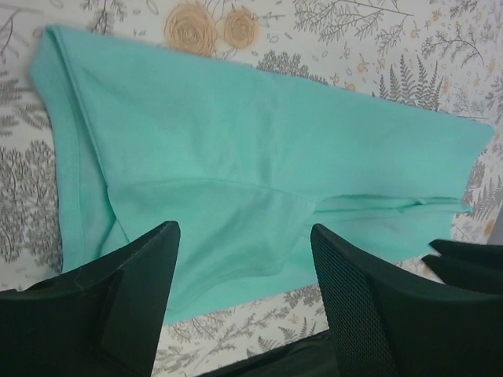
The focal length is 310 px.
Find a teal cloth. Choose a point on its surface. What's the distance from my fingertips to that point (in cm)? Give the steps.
Where the fingertips would meet: pixel (242, 228), depth ≈ 14.9 cm
Teal cloth: pixel (238, 152), depth ≈ 26.2 cm
Forward = object depth − fingertip depth = 26.2 − 14.9 = 11.3 cm
Right of the fingertips ≈ -0.4 cm
Down from the fingertips ≈ -5.1 cm
Straight-line distance = √(forward² + right² + down²) = √(11.3² + (-0.4)² + (-5.1)²) = 12.4 cm
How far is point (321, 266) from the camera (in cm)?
12.4
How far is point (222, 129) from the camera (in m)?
0.25
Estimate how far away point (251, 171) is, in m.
0.27
